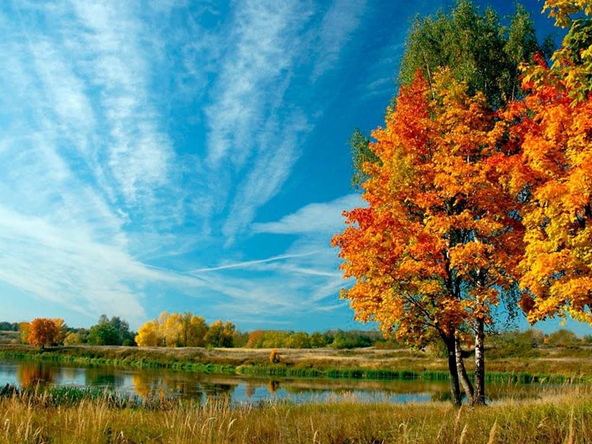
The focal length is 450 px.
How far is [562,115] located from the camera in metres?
15.0

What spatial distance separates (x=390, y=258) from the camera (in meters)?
16.0

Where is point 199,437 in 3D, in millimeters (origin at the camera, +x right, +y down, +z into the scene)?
(-1644, 3679, 7763)

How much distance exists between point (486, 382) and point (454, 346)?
2874 cm

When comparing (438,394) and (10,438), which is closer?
(10,438)

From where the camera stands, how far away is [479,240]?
1655 centimetres

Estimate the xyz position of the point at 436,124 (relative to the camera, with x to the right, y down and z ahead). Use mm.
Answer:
(5594, -3873, 17655)

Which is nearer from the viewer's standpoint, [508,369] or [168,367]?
[508,369]

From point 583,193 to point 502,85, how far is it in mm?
9236

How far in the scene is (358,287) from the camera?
16.4 m

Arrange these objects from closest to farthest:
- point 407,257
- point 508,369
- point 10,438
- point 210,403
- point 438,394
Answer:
point 10,438 < point 210,403 < point 407,257 < point 438,394 < point 508,369

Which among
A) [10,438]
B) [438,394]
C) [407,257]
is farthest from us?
[438,394]

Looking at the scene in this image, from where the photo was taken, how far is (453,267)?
1590cm

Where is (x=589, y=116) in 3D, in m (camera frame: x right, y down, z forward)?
(9.85, -3.54, 14.67)

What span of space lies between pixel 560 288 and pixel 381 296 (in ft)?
18.6

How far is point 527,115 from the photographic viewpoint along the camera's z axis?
19247 millimetres

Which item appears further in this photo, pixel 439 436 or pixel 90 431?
pixel 90 431

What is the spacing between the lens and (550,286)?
13.8 meters

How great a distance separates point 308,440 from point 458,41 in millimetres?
20049

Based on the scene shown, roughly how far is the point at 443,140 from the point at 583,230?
593 centimetres

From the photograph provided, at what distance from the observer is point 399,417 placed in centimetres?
1021

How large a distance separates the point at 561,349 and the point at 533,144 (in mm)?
57444

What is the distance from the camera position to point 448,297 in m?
15.8
